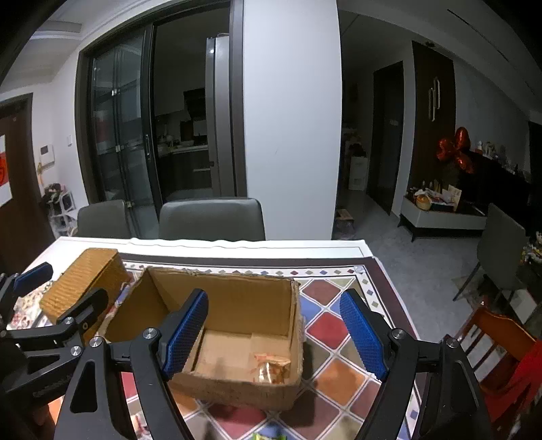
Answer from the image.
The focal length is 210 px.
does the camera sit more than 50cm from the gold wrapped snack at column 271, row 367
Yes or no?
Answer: no
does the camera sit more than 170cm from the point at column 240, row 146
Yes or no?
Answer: no
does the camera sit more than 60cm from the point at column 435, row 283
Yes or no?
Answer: yes
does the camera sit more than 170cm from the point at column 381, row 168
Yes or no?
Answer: yes
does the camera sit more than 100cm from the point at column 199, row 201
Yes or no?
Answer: no
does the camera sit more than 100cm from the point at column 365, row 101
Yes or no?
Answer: yes
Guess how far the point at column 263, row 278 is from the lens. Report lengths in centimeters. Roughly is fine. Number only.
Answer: 27
